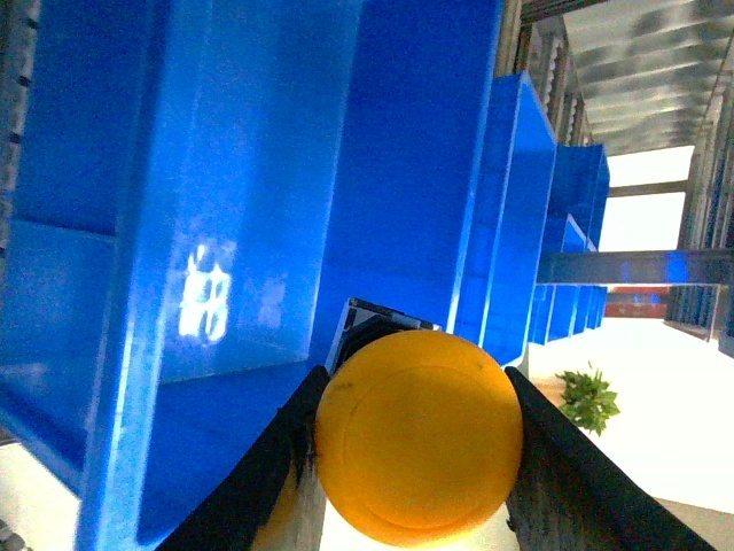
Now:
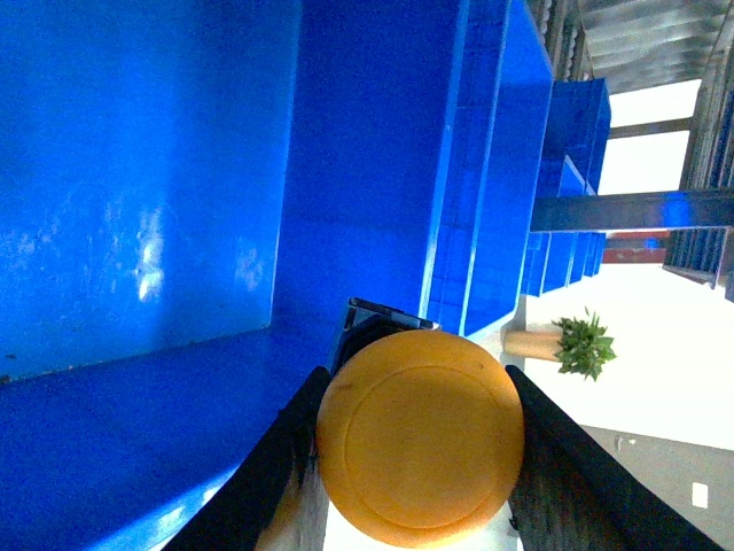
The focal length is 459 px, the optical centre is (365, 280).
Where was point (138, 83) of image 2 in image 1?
[222, 152]
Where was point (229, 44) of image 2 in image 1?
[290, 120]
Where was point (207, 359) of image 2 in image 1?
[260, 384]
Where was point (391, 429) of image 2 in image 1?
moved
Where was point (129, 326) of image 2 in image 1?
[199, 352]
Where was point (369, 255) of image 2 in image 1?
[399, 299]
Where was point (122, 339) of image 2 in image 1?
[193, 362]
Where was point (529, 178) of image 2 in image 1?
[535, 234]
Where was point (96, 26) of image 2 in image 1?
[197, 111]
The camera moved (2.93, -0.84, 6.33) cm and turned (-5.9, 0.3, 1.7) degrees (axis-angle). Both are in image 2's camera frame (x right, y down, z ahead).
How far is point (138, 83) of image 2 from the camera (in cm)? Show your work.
Same point in image 1: (222, 152)
Lens distortion: small
Without the rotation = (222, 152) rotated by (5.9, -0.3, -1.7) degrees = (210, 104)
Parallax in x = 210 - 138 = 72 px
Pixels from centre = 210 - 365 = -155 px
Depth = (focal length * move right - pixels from centre * move ahead) / parallax = (459 * 2.93 - (-155) * 6.33) / 72 = (1344.87 - (-981.15)) / 72 = 2326.02 / 72 = 32.3 cm
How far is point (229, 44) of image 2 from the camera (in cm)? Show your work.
Same point in image 1: (290, 120)
Lens distortion: small
Without the rotation = (290, 120) rotated by (5.9, -0.3, -1.7) degrees = (279, 67)
Parallax in x = 279 - 229 = 50 px
Pixels from centre = 279 - 365 = -86 px
Depth = (focal length * move right - pixels from centre * move ahead) / parallax = (459 * 2.93 - (-86) * 6.33) / 50 = (1344.87 - (-544.38)) / 50 = 1889.25 / 50 = 37.8 cm
